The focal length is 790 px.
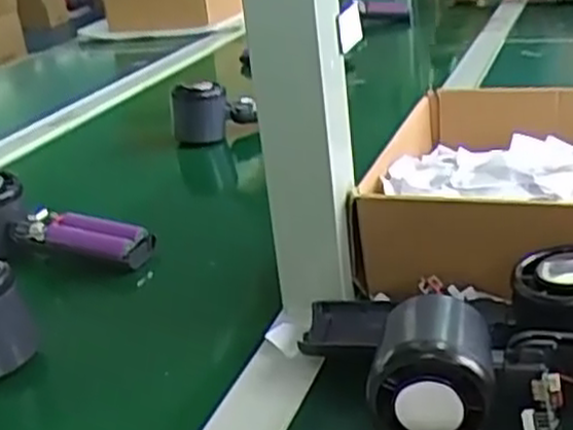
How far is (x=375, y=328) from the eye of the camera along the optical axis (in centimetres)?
42.7

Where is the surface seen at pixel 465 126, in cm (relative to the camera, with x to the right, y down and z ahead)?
(14.3, -7.1, 62.9)

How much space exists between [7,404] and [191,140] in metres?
0.39

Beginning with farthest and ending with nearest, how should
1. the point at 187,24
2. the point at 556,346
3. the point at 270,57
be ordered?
the point at 187,24 → the point at 270,57 → the point at 556,346

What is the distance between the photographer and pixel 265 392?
0.41 m

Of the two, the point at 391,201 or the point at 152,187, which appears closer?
the point at 391,201

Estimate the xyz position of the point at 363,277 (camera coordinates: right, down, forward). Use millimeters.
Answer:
(46, 37, 472)

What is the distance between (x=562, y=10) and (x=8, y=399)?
1.03m

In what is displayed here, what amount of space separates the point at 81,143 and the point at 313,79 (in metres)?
0.53

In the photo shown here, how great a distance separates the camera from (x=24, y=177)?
0.86 meters

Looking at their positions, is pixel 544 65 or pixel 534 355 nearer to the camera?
pixel 534 355

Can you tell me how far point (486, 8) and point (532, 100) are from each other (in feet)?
2.74

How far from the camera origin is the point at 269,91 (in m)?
0.43

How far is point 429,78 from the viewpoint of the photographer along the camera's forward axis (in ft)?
4.82

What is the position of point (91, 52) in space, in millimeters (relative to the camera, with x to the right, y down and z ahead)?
(-343, -284, 1394)

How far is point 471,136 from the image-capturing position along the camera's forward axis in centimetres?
63.9

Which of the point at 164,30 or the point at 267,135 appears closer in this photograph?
the point at 267,135

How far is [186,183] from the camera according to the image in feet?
2.63

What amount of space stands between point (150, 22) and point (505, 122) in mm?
955

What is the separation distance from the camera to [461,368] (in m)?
0.33

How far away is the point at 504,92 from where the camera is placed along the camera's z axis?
587mm

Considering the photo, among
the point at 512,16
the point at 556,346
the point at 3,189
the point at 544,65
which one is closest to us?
the point at 556,346

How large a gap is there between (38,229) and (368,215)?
265 millimetres
